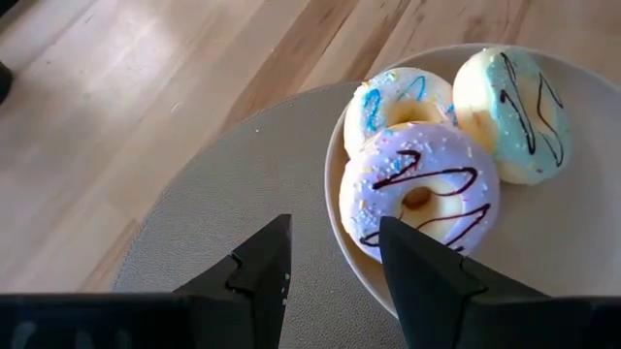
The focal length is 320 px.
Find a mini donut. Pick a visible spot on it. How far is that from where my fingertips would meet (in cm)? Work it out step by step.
Where the fingertips would meet: pixel (342, 232), depth ≈ 11.0 cm
Mini donut: pixel (509, 108), depth ≈ 16.0 cm
Ahead = object depth - fingertip depth = 16.0 - 11.0 = 5.0 cm
Right of the fingertips ≈ 9.1 cm
Down from the fingertips ≈ -5.5 cm
Total distance = sqrt(ahead^2 + right^2 + down^2) = sqrt(5.0^2 + 9.1^2 + (-5.5)^2) = 11.7 cm
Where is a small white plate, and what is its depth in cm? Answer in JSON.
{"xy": [550, 245], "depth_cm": 18.8}
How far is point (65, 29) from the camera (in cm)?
33.0
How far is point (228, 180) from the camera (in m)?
0.238
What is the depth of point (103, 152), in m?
0.263
